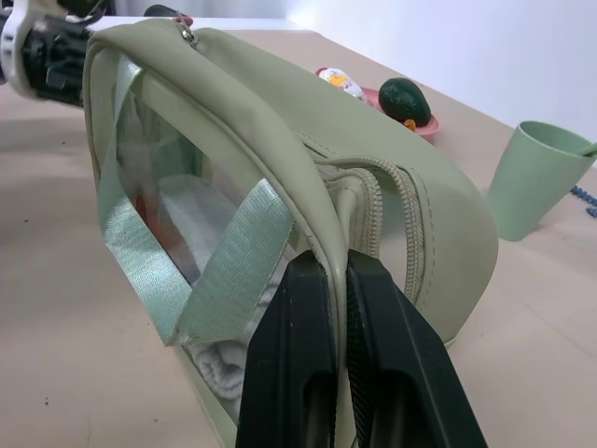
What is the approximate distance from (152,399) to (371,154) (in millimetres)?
176

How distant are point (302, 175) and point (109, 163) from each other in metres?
0.139

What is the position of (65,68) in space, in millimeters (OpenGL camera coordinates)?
(-175, 117, -282)

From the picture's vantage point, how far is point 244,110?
0.377ft

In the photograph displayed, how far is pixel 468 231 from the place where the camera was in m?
0.116

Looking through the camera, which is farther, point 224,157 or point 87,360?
point 87,360

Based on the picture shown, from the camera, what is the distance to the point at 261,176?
0.349 feet

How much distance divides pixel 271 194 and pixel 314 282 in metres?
0.034

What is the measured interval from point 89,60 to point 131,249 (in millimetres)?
106

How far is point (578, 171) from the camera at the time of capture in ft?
1.032

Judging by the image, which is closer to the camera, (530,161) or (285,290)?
(285,290)

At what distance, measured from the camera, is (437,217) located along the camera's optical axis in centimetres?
10.8

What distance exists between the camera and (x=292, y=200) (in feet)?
0.313

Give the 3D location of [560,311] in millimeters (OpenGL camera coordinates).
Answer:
(222, -75, -306)

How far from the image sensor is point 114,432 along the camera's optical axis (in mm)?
185

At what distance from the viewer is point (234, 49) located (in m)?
0.169

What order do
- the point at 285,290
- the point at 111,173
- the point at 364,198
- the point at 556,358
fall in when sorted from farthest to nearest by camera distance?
the point at 556,358 → the point at 111,173 → the point at 364,198 → the point at 285,290

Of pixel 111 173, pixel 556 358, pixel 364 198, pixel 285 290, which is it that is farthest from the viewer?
pixel 556 358

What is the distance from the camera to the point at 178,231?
0.588 ft

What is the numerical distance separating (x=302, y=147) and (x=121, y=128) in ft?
0.408

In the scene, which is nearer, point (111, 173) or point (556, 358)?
point (111, 173)

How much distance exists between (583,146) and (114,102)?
37.9 cm

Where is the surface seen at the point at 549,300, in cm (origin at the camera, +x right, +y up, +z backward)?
(21.9, -6.7, -31.4)
